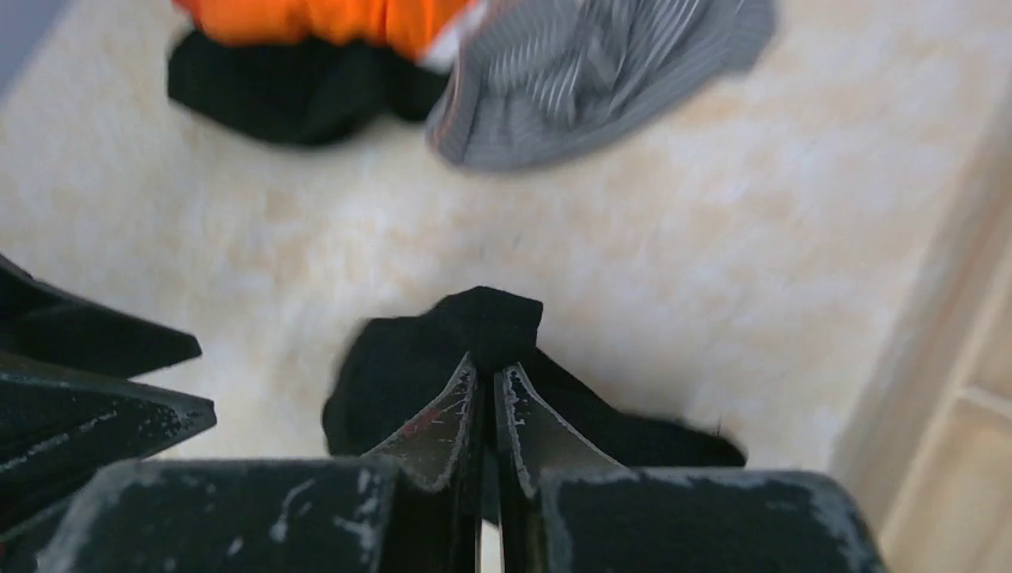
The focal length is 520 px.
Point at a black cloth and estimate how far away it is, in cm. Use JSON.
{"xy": [296, 94], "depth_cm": 38.4}
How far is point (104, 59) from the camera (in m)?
0.464
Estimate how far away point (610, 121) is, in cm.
33.9
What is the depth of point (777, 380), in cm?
30.3
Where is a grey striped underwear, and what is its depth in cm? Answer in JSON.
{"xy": [574, 66], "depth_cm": 32.4}
